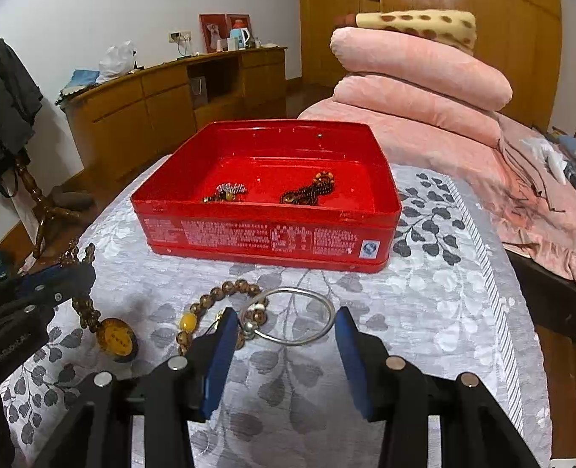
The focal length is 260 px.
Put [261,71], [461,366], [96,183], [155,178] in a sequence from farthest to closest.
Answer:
[261,71]
[96,183]
[155,178]
[461,366]

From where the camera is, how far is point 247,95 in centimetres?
206.5

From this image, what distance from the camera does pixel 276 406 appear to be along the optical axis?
0.144 metres

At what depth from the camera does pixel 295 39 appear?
298.3 cm

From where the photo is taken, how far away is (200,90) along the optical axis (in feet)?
5.417

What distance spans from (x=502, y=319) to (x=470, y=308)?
0.134ft

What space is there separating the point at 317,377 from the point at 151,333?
137 millimetres

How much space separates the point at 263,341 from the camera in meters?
0.182

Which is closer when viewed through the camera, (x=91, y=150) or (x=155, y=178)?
(x=155, y=178)

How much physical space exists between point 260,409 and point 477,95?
37.24 inches

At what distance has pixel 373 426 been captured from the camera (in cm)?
12.8

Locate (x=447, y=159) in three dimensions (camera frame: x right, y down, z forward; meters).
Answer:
(0.429, -0.210, 0.591)

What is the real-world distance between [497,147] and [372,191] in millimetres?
725

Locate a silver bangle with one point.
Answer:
(294, 317)

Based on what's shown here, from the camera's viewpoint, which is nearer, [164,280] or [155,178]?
[164,280]

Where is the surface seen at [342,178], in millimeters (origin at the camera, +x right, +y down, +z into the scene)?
(76, -78, 354)

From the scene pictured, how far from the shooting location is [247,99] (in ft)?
6.829

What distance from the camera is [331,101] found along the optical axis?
862 mm

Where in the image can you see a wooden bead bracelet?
(200,307)
